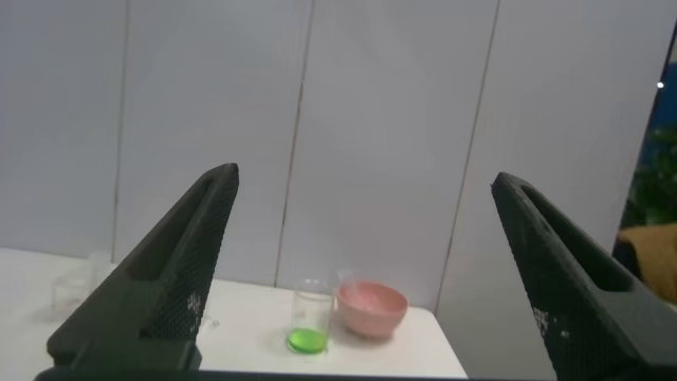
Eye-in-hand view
Input: I want to know how far point (332, 141) is from the camera. (Unit: centimetres) A rough figure will do. Leave out the unit.
Output: 78
Input: I want to know how far point (227, 286) is from the camera. (Unit: centimetres) A rough figure will do. Leave out the unit.
Output: 80
Input: I want to know how far point (302, 88) is from the camera. (Unit: centimetres) A rough figure will do. Leave out the unit.
Output: 76
Input: I want to know how far point (546, 19) is from the camera. (Unit: centimetres) A rough figure will do. Leave out the unit.
Output: 73
Input: I want to know how far point (433, 189) is from the camera. (Unit: centimetres) A rough figure will do. Leave out the unit.
Output: 80
Input: I want to know how far point (171, 189) is from the camera. (Unit: centimetres) A rough figure will do. Leave out the unit.
Output: 80
Input: What's the distance to point (598, 185) from the camera position in centimetres? A rough figure will do. Leave out the unit.
Output: 79
Input: Point (227, 286) from point (171, 189), distance in centimetres? A rough figure will do. Leave out the unit.
Output: 26
